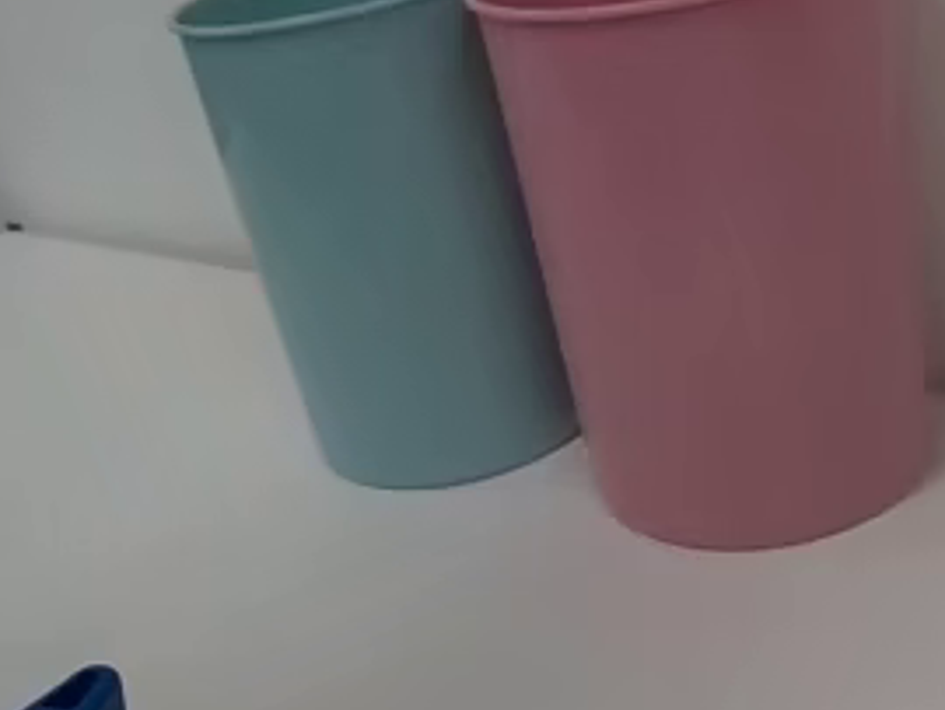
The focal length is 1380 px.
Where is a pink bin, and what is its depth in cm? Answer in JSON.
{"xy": [715, 173], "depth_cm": 47.8}
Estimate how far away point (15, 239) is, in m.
1.096
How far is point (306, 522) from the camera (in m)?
0.620
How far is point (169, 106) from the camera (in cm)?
92.1
